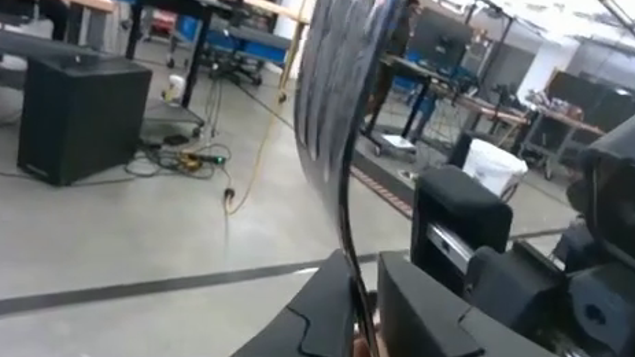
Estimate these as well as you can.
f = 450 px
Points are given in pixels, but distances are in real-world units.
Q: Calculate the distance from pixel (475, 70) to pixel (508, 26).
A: Around 60.5 cm
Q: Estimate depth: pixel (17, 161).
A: Around 217.1 cm
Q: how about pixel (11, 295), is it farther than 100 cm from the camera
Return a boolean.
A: True
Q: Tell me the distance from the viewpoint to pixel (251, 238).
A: Around 239.9 cm
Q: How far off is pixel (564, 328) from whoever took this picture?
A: Around 15.2 cm
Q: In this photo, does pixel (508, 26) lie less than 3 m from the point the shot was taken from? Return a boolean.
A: False
